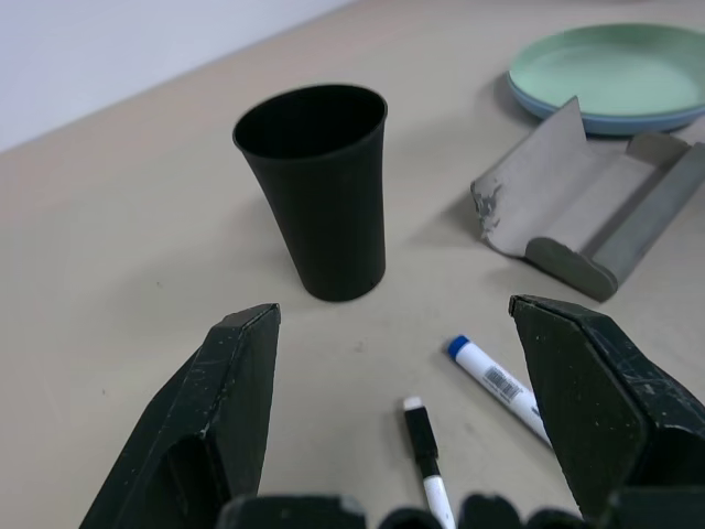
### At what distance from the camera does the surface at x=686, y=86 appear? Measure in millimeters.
379

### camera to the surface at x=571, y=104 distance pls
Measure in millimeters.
316

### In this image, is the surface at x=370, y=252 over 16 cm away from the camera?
Yes

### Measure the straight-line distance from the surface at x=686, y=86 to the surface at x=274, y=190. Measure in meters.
0.393

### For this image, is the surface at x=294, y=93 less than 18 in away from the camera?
Yes

